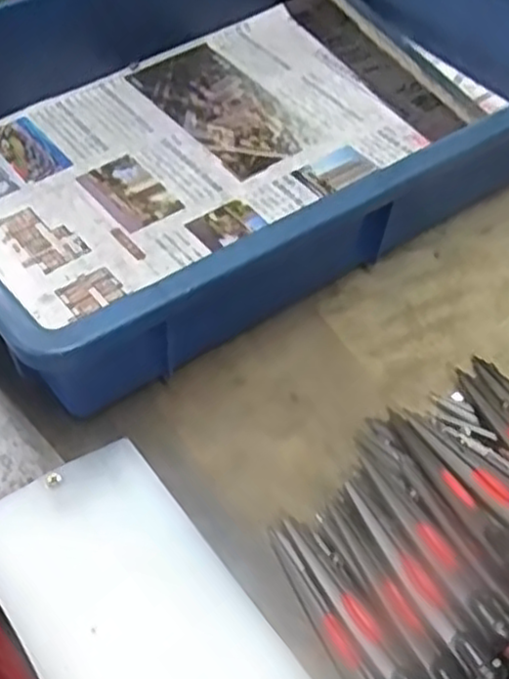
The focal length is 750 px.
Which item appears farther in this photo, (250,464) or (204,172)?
(204,172)

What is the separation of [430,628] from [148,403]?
0.596 feet

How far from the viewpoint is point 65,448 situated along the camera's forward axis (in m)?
0.38

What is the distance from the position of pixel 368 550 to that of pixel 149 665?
4.26 inches

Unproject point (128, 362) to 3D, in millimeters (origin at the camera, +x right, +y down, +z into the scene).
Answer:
(-62, 12, 365)

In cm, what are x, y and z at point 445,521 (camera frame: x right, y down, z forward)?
(8.3, 8.0, 32.3)

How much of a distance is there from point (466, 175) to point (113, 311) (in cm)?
23.5

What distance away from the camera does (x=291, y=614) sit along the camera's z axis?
0.32 metres

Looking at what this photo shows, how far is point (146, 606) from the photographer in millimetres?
318

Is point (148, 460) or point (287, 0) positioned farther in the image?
point (287, 0)

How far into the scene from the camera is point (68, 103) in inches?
22.23

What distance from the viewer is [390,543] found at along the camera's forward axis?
323 mm

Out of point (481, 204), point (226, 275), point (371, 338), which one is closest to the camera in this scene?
point (226, 275)

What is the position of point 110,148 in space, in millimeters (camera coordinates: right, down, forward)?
(-100, -130, 532)

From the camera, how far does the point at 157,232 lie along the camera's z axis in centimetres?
47.9

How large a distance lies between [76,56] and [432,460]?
44.1 centimetres

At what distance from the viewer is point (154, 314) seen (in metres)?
0.34

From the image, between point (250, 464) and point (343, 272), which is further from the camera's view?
point (343, 272)

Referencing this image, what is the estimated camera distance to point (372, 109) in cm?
57.6

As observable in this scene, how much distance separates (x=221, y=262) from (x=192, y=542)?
0.13 meters

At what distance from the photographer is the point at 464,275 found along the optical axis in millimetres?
476

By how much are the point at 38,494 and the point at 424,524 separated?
181 mm

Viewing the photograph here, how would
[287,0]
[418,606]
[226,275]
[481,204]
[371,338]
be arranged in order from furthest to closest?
[287,0] > [481,204] > [371,338] > [226,275] > [418,606]
